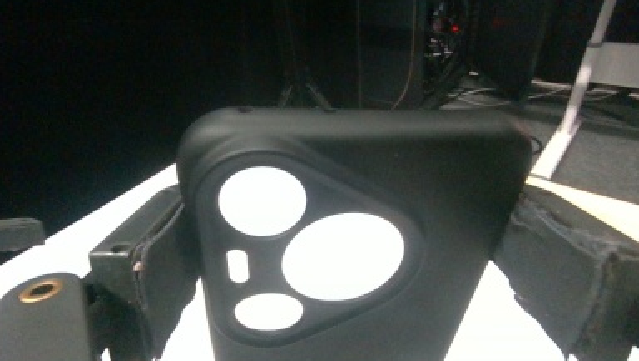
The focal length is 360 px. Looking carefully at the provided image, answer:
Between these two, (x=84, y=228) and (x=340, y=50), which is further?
(x=340, y=50)

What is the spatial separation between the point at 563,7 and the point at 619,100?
0.55 metres

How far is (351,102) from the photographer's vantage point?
156.8cm

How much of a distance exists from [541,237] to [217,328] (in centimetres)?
7.8

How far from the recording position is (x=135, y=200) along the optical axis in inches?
17.95

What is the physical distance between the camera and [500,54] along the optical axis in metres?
1.63

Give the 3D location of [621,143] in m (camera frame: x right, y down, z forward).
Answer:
(1.215, -0.148, 1.470)

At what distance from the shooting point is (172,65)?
109.9 cm

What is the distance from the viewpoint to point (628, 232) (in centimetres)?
35.9

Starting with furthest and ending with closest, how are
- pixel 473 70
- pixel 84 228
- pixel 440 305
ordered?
pixel 473 70, pixel 84 228, pixel 440 305

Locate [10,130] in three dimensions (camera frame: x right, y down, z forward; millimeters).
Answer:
(-684, -111, 782)

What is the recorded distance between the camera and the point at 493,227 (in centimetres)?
8.5

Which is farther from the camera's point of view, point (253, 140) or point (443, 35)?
point (443, 35)

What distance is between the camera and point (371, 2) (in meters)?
1.32

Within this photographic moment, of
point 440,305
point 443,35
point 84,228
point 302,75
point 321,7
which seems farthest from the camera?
point 443,35

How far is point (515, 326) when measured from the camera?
0.28 metres

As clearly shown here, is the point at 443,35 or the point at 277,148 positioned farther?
the point at 443,35

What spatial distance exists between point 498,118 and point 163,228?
73mm

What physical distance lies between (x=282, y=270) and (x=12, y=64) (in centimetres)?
96.7

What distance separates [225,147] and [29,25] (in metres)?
0.97

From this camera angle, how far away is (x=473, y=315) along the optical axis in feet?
0.94

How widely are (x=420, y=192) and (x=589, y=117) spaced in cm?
199.5

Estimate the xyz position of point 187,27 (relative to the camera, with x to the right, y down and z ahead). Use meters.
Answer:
(-0.410, -0.476, 1.110)
